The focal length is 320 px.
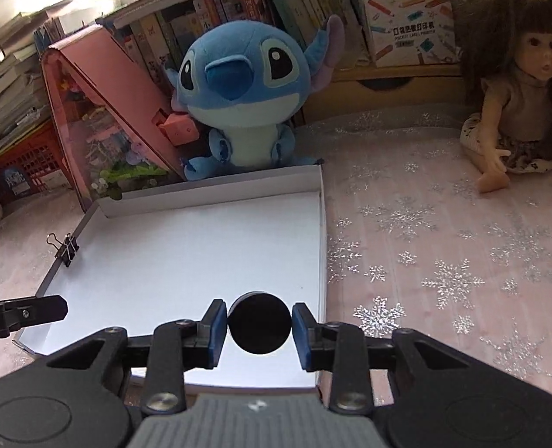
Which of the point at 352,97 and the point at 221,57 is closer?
the point at 221,57

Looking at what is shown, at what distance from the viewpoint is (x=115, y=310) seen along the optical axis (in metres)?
0.286

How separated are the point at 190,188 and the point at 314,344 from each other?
11.84 inches

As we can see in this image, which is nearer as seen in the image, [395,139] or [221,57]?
[221,57]

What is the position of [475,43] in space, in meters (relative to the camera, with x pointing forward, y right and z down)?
(0.257, 0.214, -0.191)

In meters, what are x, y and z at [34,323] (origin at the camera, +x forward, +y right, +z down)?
(0.162, -0.157, 0.065)

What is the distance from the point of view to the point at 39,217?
466 millimetres

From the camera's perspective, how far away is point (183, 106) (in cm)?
36.2

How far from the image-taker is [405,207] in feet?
1.004

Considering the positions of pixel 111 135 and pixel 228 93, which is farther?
pixel 111 135

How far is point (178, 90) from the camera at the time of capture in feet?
1.091

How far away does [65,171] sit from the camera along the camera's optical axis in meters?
0.481

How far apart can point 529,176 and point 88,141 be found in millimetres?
549

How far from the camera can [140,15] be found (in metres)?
0.354

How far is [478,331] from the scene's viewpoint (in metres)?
0.200

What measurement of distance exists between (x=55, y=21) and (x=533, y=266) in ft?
2.129

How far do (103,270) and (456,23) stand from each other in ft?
1.750

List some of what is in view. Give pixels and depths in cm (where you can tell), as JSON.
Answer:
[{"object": "black round disc", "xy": [259, 322], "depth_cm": 14.1}, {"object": "blue plush toy", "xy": [245, 88], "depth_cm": 29.4}, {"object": "doll", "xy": [524, 96]}]
